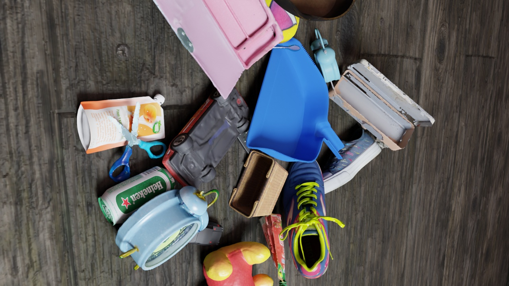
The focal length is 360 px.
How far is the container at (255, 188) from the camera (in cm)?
66.9
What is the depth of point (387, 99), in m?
0.76
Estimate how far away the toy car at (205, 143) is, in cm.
58.2
